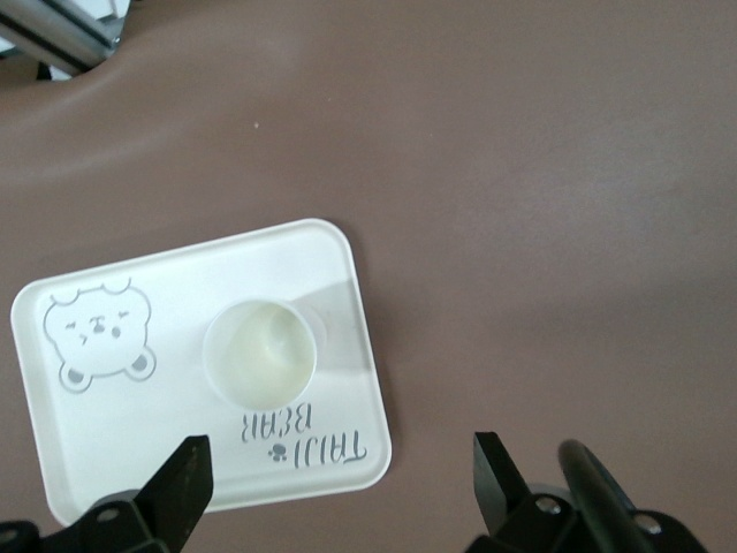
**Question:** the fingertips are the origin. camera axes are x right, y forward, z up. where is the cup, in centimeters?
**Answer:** [-8.2, 20.8, -0.2]

